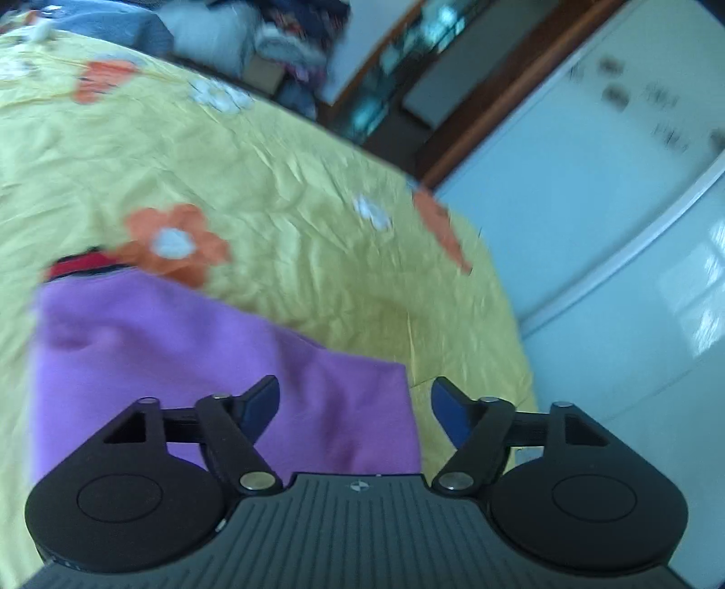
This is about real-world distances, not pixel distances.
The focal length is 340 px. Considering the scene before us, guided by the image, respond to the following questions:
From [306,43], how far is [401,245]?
159.6 cm

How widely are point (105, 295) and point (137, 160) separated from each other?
17.3 cm

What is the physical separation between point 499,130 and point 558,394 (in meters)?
0.979

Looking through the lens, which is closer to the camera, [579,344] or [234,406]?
[234,406]

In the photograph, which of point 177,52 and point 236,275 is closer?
point 236,275

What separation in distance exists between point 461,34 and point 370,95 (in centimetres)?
126.7

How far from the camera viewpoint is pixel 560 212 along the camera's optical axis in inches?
30.26

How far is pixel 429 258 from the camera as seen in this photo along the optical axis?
1.481ft

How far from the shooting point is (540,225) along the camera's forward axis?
0.826m

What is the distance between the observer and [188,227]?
0.834 feet

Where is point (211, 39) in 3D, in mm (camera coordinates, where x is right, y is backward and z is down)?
(-679, -1098, -1226)

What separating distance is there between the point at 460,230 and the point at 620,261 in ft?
1.276

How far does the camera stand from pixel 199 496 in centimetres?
5.2

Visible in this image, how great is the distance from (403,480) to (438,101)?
4.017 meters

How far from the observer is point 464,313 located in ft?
1.380

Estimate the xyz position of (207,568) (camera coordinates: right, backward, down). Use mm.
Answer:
(-23, -35, 40)

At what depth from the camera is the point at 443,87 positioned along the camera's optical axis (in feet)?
10.147

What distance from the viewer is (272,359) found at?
21.4cm

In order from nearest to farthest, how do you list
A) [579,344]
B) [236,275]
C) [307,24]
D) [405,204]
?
1. [236,275]
2. [405,204]
3. [579,344]
4. [307,24]

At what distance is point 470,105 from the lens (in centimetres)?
201.8

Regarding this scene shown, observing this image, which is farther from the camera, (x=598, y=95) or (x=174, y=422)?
(x=598, y=95)

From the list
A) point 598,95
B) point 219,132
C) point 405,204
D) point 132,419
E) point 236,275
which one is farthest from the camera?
point 598,95

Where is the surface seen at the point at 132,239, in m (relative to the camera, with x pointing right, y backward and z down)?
(-0.174, -0.216, -0.049)
